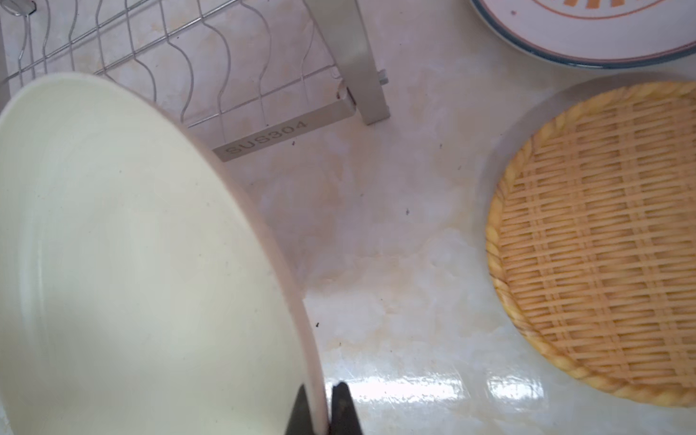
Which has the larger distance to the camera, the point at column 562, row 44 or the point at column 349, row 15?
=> the point at column 562, row 44
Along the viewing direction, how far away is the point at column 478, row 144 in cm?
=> 25.0 centimeters
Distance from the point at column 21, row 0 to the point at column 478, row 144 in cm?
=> 53.8 centimeters
